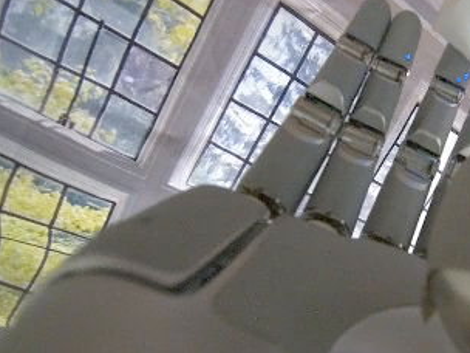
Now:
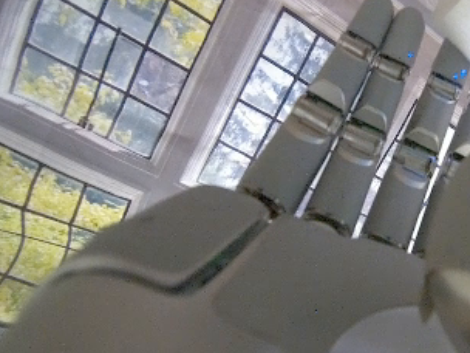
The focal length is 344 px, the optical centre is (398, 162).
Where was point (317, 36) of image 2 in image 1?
[316, 34]
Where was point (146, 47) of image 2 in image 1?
[131, 41]
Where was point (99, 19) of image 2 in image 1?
[80, 10]
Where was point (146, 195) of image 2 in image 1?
[131, 197]
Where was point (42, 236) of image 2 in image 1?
[20, 237]
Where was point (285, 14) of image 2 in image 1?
[282, 10]
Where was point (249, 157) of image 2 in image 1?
[242, 159]
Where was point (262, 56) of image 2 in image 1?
[256, 54]
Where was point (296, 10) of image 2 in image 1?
[293, 5]
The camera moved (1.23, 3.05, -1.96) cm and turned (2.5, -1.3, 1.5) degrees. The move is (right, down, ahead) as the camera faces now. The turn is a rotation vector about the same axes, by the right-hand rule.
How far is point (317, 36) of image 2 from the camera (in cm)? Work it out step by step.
Same point in image 1: (316, 34)
Lens distortion: small, but non-square pixels can throw off triangulation
Estimated depth ≈ 49.4 cm
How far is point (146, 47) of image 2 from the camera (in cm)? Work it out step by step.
Same point in image 1: (131, 41)
Lens distortion: small, but non-square pixels can throw off triangulation
Estimated depth ≈ 44.6 cm
